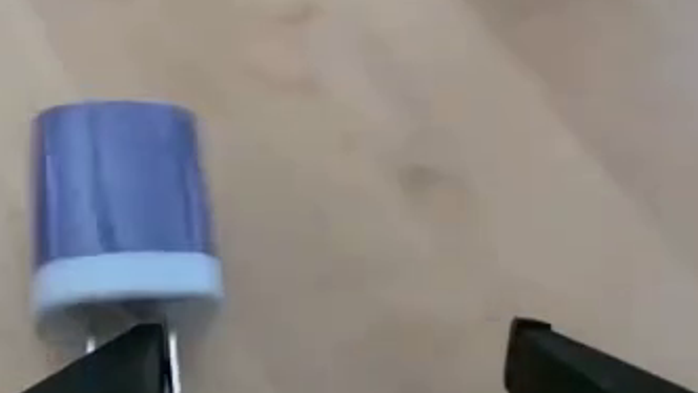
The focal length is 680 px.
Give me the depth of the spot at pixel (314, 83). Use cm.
15.6
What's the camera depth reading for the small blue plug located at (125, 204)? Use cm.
10.2
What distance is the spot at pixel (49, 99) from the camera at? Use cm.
13.6
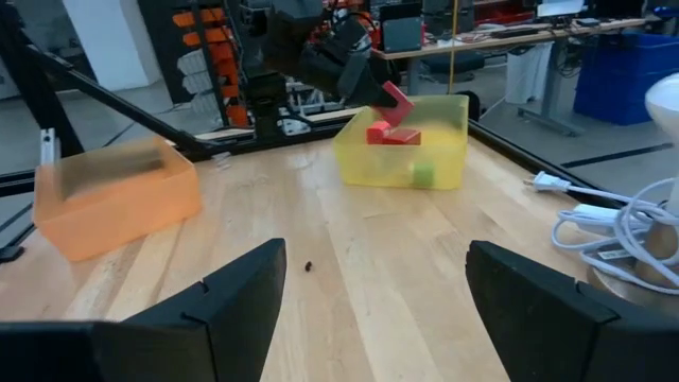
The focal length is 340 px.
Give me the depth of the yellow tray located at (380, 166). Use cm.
48.2
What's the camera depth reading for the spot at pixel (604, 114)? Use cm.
280.7
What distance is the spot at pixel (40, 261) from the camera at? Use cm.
42.6
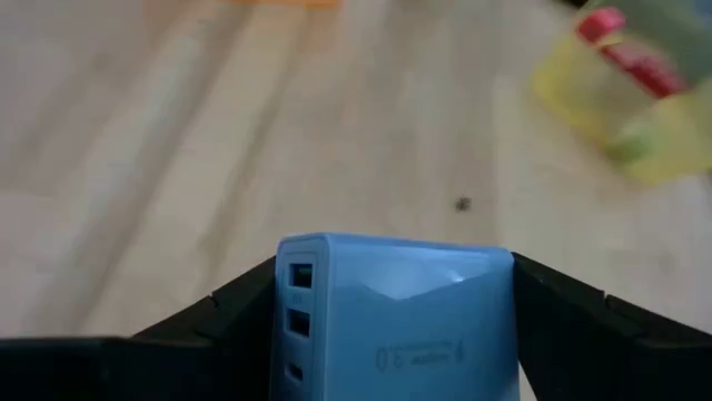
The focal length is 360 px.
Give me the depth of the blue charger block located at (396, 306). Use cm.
7.4
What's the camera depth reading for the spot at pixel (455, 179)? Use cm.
28.4
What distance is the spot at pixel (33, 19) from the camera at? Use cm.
23.3
